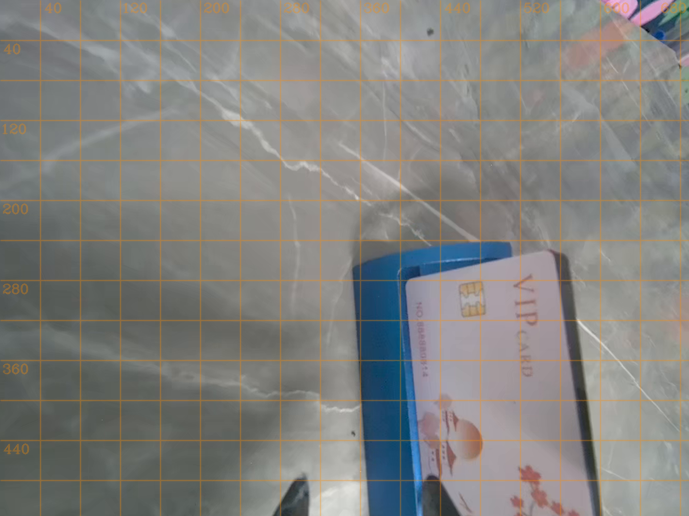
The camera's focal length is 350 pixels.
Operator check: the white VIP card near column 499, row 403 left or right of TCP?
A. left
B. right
B. right

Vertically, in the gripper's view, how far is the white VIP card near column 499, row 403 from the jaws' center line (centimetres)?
Up 0.8 cm.

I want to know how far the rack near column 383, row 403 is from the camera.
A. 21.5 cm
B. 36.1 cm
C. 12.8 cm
C. 12.8 cm

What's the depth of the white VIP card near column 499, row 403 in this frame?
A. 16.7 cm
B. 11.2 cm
B. 11.2 cm

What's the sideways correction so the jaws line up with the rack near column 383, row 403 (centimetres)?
Right 0.3 cm.

